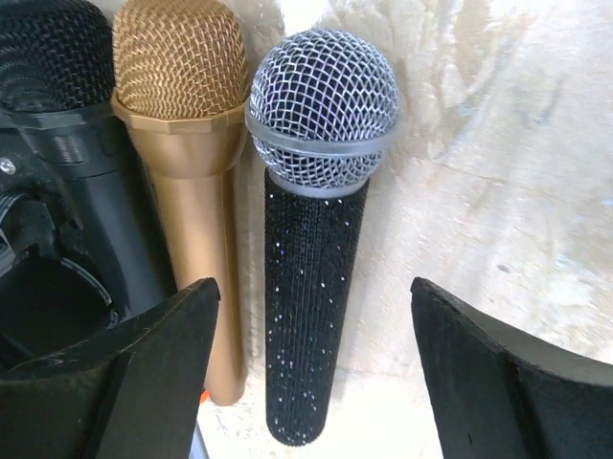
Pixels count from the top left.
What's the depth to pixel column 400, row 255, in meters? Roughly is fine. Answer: around 0.20 m
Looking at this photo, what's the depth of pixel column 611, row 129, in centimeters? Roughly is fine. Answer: around 14 cm
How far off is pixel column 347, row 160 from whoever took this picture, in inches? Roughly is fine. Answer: around 5 in
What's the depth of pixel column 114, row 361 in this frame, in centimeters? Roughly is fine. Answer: around 8 cm
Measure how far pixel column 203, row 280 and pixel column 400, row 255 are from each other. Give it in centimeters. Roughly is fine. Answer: around 10 cm
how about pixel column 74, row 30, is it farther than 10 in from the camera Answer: no
